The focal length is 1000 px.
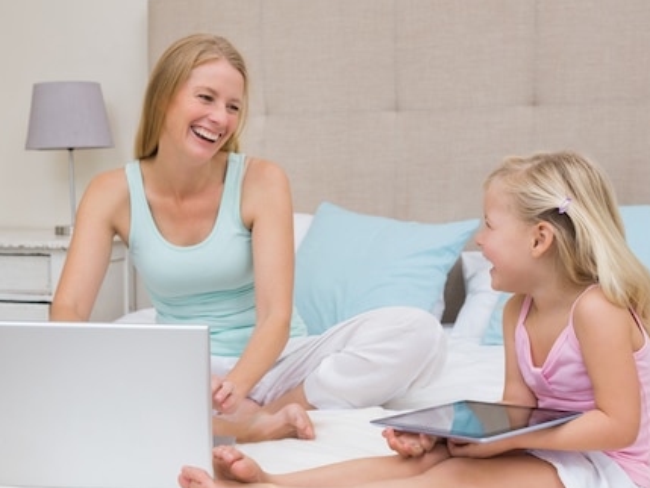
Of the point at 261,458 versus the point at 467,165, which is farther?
the point at 467,165

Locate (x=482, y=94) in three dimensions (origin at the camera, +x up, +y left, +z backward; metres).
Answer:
(0.41, -0.43, -2.75)

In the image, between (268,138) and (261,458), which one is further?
(268,138)

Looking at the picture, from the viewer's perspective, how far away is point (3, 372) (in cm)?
128

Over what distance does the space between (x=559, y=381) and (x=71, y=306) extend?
869mm

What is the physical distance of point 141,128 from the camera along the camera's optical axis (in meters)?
1.92

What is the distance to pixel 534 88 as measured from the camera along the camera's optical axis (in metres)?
2.72

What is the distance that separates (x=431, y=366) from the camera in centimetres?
191

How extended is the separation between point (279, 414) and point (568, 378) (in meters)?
0.47

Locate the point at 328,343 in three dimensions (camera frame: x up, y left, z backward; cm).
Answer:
(-19, -1, -188)

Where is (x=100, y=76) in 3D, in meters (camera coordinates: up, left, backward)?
(0.55, 0.74, -3.31)

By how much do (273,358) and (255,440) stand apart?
0.50 ft

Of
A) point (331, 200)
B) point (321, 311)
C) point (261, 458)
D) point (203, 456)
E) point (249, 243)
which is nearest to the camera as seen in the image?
point (203, 456)

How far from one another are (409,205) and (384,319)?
989 millimetres

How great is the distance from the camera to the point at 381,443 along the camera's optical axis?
1584mm

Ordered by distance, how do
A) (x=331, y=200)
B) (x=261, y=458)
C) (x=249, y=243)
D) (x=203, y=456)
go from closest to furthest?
1. (x=203, y=456)
2. (x=261, y=458)
3. (x=249, y=243)
4. (x=331, y=200)

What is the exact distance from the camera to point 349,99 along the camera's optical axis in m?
2.87

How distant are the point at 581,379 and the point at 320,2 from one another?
69.3 inches

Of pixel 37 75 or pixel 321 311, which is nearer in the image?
pixel 321 311

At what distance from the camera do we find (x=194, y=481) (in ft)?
3.87

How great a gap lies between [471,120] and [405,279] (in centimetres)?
58

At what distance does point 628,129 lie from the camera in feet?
8.63

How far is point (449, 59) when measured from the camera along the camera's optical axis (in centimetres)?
278
